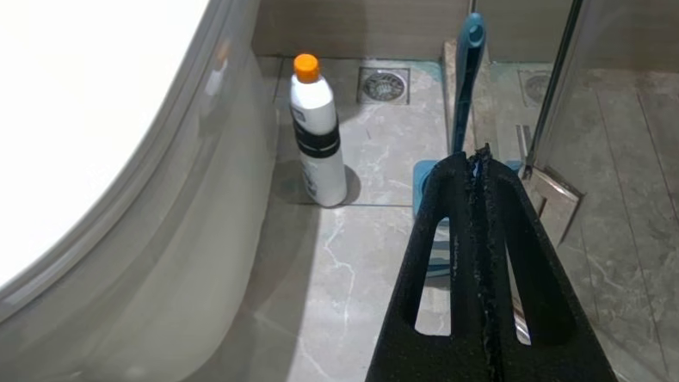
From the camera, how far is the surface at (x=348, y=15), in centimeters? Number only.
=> 104.5
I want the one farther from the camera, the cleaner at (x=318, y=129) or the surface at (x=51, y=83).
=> cleaner at (x=318, y=129)
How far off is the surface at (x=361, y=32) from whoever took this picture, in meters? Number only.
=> 1.072
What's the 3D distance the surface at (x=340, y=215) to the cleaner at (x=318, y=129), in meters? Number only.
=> 0.182
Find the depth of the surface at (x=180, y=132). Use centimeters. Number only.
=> 48.3
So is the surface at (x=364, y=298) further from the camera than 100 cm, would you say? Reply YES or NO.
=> NO.
